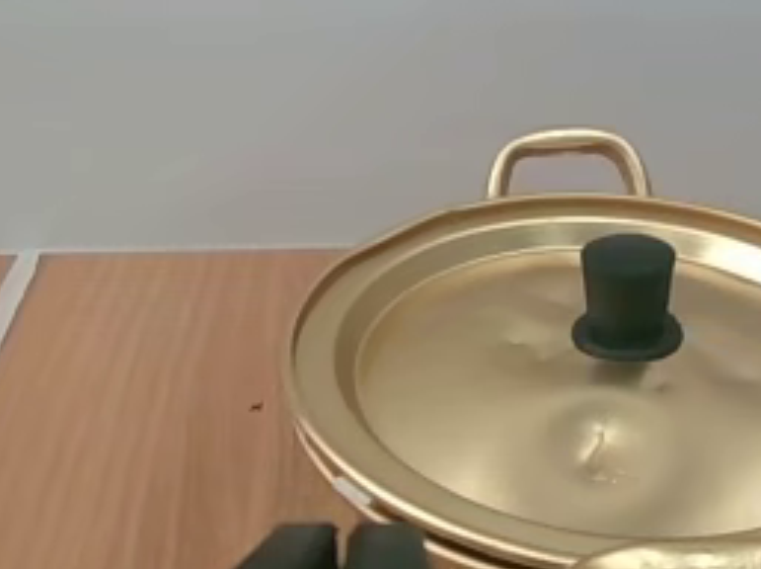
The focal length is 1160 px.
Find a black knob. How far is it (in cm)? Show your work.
Location: (623, 327)
Endpoints: (627, 235), (627, 360)
Size in pixels = 360 - 235 = 125 px
True size ≈ 3.2 cm
Depth = focal length * true size / size in pixels = 1160 * 3.2 / 125 = 29.7 cm
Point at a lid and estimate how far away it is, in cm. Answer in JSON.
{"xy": [564, 377], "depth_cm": 28.4}
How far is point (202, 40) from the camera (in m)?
0.46
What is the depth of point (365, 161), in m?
0.48
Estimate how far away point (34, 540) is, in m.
0.35
